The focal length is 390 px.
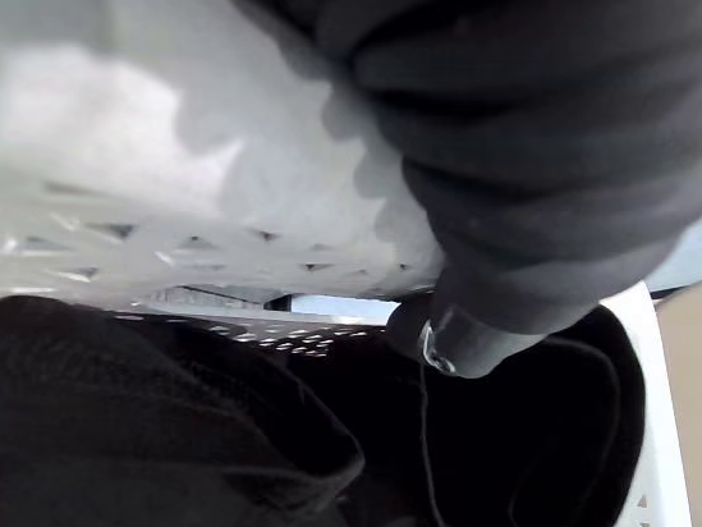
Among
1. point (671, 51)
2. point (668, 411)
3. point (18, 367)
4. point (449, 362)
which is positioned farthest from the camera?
point (668, 411)

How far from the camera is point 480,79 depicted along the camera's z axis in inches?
1.87

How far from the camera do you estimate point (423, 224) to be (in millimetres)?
73

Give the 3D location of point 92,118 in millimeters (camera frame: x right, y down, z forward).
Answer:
(-30, -17, 45)

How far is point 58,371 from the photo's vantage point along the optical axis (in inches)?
2.49

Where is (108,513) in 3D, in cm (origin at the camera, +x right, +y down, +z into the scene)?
(-4.1, 4.2, 6.2)

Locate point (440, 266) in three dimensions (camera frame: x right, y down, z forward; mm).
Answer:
(19, 1, 83)

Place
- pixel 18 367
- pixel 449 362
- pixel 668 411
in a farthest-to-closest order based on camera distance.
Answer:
1. pixel 668 411
2. pixel 449 362
3. pixel 18 367

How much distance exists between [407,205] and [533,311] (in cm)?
2.8

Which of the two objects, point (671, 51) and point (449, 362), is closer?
point (671, 51)

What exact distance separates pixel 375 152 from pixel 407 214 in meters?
0.01

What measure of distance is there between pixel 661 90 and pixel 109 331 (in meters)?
0.09

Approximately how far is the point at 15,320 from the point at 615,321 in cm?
14.8

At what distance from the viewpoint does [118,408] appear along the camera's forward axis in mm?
66

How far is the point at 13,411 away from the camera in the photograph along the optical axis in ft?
0.19

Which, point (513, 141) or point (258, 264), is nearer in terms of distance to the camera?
point (513, 141)

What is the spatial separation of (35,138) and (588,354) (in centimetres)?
13.5

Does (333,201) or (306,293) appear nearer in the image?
(333,201)

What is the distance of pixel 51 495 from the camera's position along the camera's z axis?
5.9 cm

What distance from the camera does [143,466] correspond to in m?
0.07

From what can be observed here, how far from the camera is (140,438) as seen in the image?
67 mm

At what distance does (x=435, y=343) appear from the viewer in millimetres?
88
